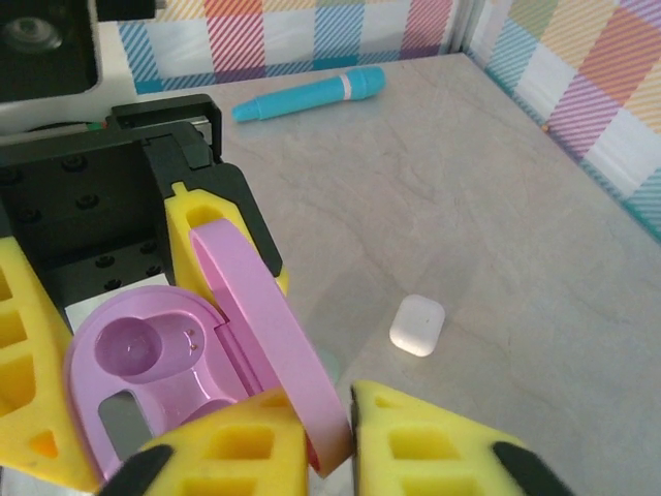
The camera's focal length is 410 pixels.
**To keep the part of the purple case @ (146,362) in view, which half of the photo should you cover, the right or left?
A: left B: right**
B

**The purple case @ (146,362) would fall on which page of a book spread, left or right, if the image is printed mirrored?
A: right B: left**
A

